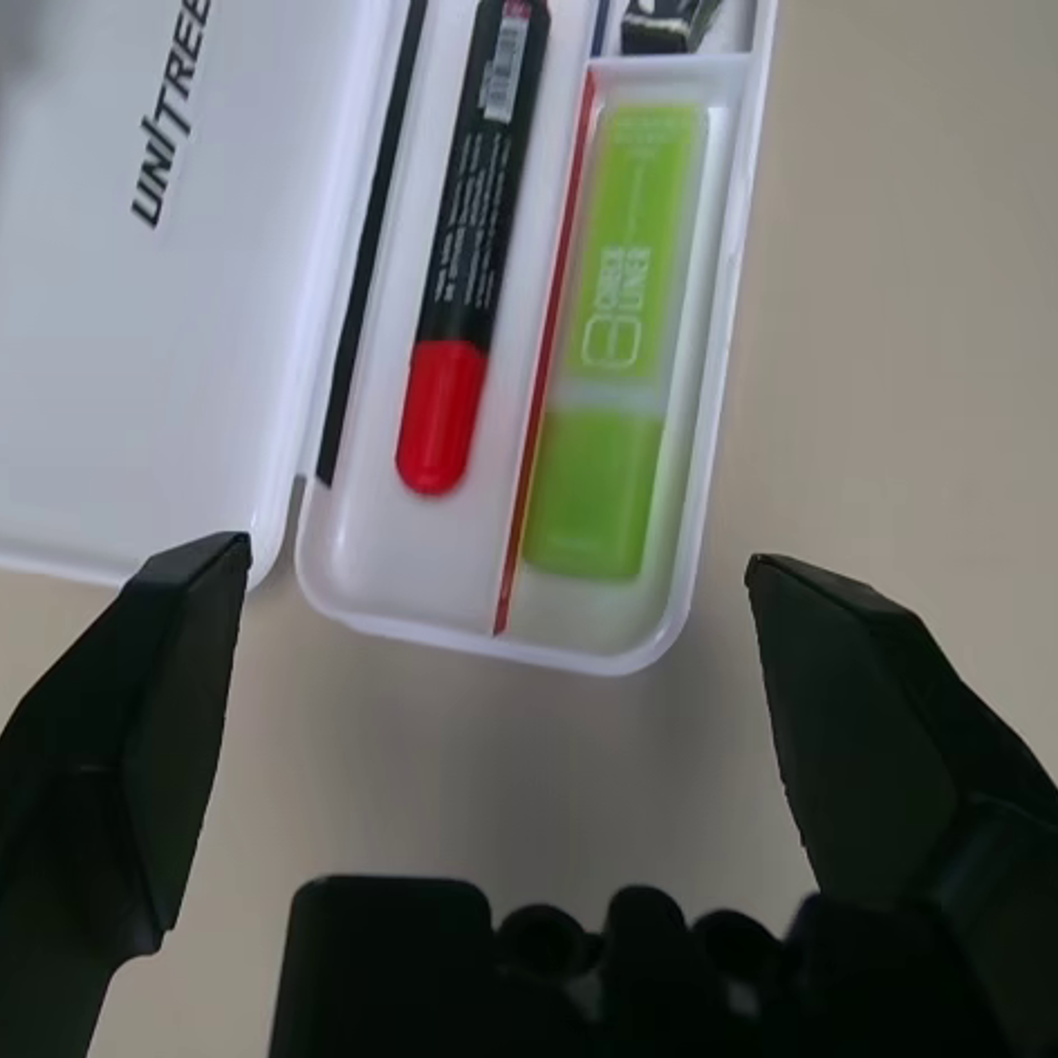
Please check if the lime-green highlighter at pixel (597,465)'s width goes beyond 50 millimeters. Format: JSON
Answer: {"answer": false}
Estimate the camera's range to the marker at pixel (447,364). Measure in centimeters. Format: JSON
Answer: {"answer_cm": 19.7}
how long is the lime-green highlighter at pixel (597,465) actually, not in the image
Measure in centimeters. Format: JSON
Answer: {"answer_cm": 10.8}
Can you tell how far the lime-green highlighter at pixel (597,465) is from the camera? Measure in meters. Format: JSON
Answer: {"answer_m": 0.186}
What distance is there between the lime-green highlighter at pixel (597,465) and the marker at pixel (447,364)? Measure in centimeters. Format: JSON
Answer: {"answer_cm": 4.1}
